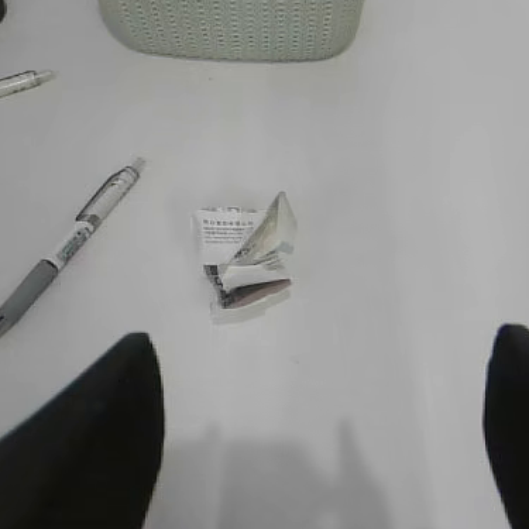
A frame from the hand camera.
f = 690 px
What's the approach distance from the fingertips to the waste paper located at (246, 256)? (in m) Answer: 0.256 m
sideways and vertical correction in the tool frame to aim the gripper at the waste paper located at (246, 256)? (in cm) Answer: 4.3 cm left, then 10.0 cm down
